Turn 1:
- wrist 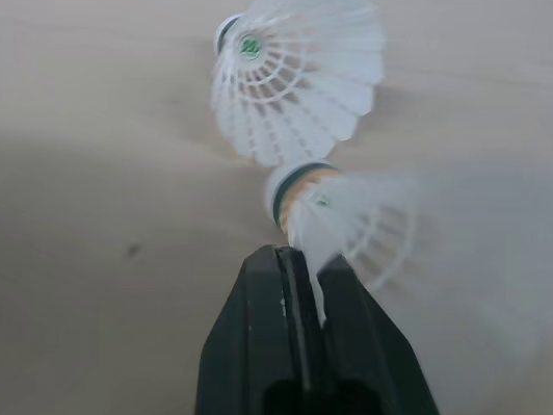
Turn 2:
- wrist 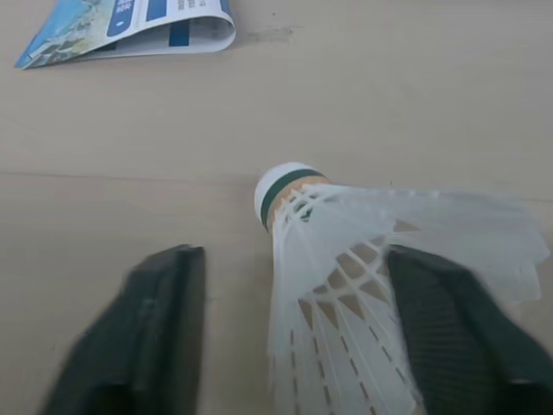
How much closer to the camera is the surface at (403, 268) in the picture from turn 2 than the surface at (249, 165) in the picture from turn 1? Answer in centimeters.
5.7 centimetres
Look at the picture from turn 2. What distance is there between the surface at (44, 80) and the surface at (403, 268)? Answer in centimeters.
22.1 centimetres
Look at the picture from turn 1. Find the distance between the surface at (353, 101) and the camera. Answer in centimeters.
16.8 centimetres
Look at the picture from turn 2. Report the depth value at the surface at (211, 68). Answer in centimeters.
23.2 centimetres
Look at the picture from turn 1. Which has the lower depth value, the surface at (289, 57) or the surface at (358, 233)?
The surface at (358, 233)
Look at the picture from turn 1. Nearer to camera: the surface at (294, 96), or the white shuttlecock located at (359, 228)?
The white shuttlecock located at (359, 228)
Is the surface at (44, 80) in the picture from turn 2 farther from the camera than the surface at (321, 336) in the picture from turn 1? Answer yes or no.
Yes
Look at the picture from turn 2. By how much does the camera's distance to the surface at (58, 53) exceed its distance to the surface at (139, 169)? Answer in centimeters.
7.3 centimetres
